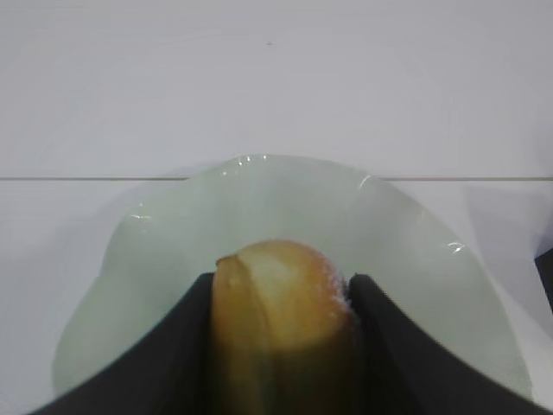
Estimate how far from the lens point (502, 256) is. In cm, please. around 31.9 cm
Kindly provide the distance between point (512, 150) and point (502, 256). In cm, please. around 11.9 cm
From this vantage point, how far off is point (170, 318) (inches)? around 3.7 in
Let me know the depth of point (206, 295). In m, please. around 0.103 m
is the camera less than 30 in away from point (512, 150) yep
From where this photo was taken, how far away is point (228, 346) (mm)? around 88 mm
